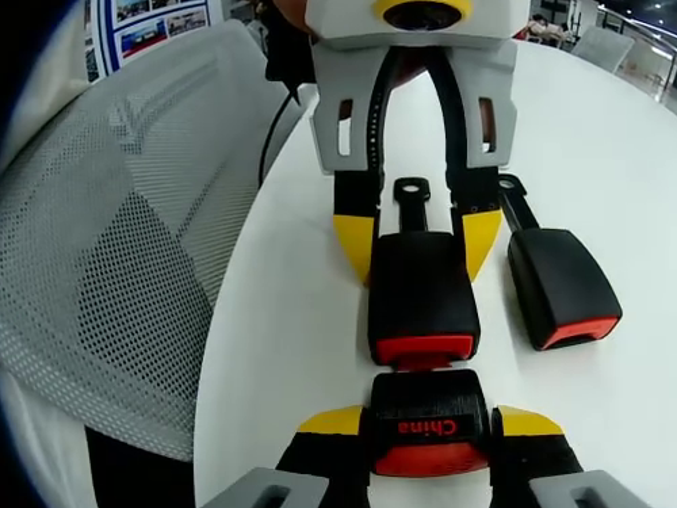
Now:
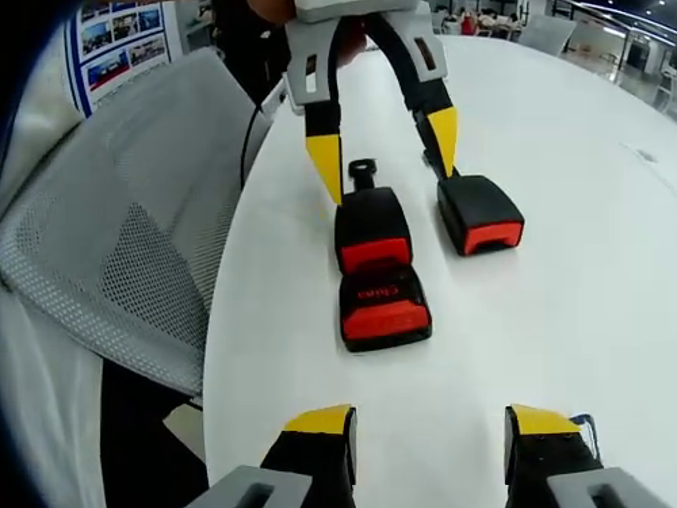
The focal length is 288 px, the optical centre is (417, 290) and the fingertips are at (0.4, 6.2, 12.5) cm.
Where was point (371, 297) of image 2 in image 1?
[417, 433]
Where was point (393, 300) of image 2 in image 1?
[448, 441]
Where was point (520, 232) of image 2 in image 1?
[613, 325]
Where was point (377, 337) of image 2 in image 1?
[419, 477]
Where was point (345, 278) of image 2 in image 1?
[381, 375]
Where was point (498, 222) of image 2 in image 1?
[593, 318]
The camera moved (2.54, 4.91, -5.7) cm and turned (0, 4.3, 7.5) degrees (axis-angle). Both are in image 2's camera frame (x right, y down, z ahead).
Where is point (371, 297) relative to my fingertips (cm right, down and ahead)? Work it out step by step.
Match in image 1: (417, 433)
Lens distortion: small
Corrected for the turn = (417, 433) rotated by (0, -4.3, -7.5) degrees = (414, 433)
Parallax in y = 433 - 297 = 136 px
Pixels from centre = 433 - 290 = 143 px
Depth = (focal length * move down - pixels from centre * move ahead) / parallax = (288 * 4.91 - 143 * (-5.7)) / 136 = (1414.08 - (-815.1)) / 136 = 2229.18 / 136 = 16.4 cm
Right of the camera = (x - centre x) * depth / focal length = (371 - 417) * 16.4 / 288 = -2.6 cm
Down from the camera = (y - centre y) * depth / focal length = (297 - 290) * 16.4 / 288 = 0.4 cm
Offset = (right, down, depth) - fingertips = (-2.6, 0.4, 16.4) - (0.4, 6.2, 12.5) = (-3.0, -5.8, 3.9) cm
Between the fingers? no
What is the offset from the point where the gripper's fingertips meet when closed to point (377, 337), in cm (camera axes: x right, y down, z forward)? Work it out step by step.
Match in image 1: (419, 477)
Lens distortion: too large to triangulate
Estimated depth ~ 15.5 cm
Right of the camera = (x - centre x) * depth / focal length = (377 - 417) * 15.5 / 288 = -2.2 cm
Down from the camera = (y - centre y) * depth / focal length = (337 - 290) * 15.5 / 288 = 2.5 cm
Offset = (right, down, depth) - fingertips = (-2.2, 2.5, 15.5) - (0.4, 6.2, 12.5) = (-2.6, -3.7, 3.0) cm
Between the fingers? no
